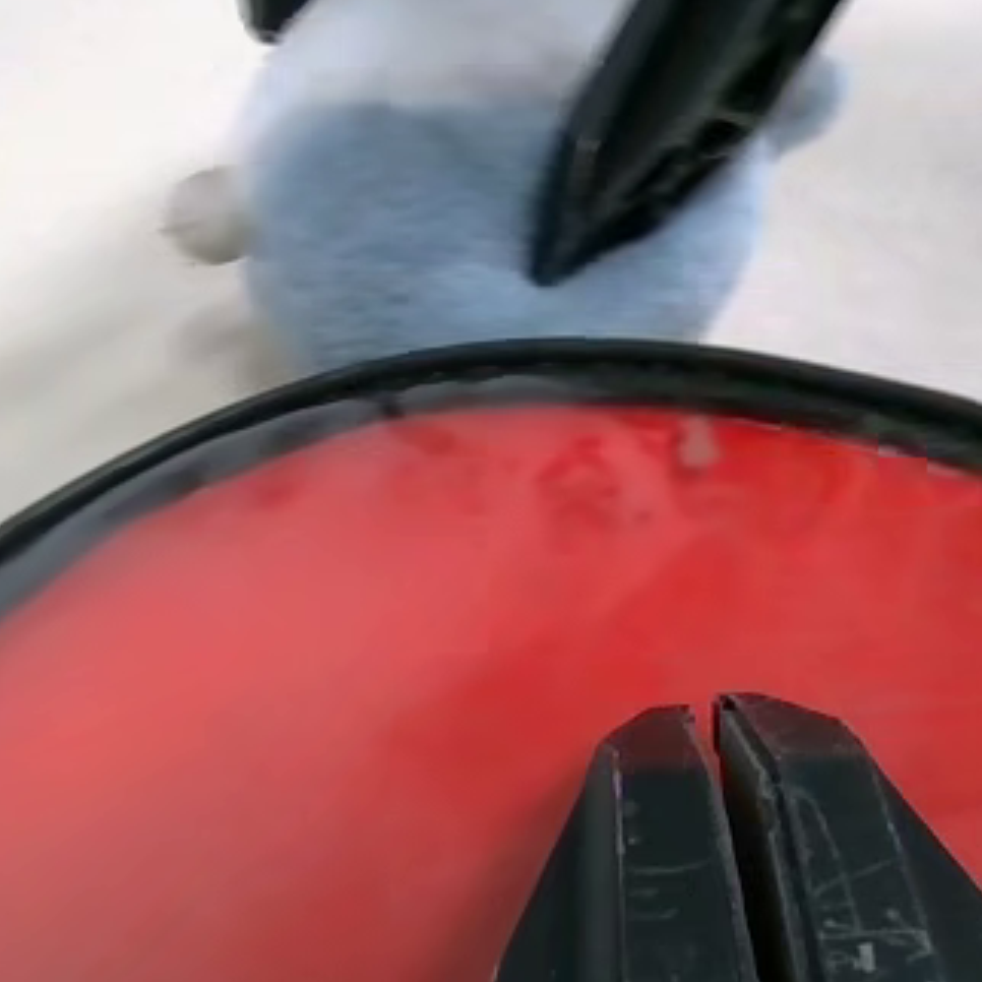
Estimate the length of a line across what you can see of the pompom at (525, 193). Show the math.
Actual size ≈ 7.4 cm
Endpoints: (279, 41), (717, 313)
Size in pixels = √((717 - 279)² + (313 - 41)²) = 516 px
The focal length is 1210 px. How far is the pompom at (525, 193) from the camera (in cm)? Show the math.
Distance from the camera = focal length · actual size / size in pixels = 1210 · 7.4 / 516 = 17.4 cm
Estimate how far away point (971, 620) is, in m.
0.13
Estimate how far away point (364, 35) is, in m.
0.16
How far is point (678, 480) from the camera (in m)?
0.14
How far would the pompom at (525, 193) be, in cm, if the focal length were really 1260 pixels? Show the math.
Distance from the camera = focal length · actual size / size in pixels = 1260 · 7.4 / 516 = 18.1 cm
